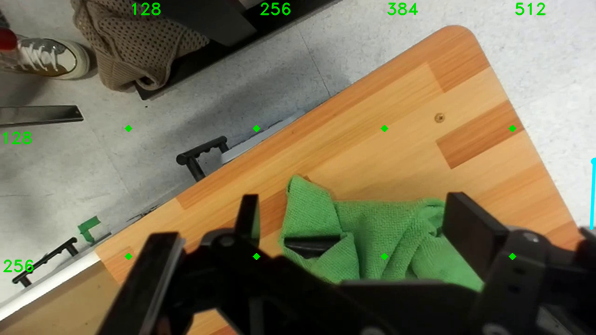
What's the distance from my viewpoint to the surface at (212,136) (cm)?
~93 cm
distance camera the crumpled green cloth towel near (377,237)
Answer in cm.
~31 cm
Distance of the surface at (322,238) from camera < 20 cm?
No
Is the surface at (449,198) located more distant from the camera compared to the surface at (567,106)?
No
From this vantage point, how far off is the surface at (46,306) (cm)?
~48 cm
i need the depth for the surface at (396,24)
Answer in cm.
~84 cm
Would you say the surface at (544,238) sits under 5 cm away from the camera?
No
